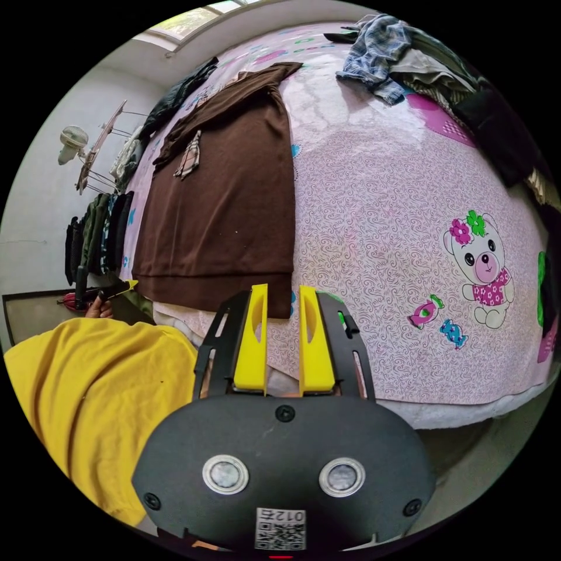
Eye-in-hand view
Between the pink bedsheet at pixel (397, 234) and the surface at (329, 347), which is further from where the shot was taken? The pink bedsheet at pixel (397, 234).
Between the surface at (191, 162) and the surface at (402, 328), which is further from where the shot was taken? The surface at (191, 162).
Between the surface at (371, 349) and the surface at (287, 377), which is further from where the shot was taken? The surface at (287, 377).
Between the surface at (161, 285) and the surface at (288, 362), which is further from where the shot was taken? The surface at (161, 285).
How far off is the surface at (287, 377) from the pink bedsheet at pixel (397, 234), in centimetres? 24.1 centimeters.
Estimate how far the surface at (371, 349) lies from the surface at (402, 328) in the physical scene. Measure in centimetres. 4.4 centimeters.
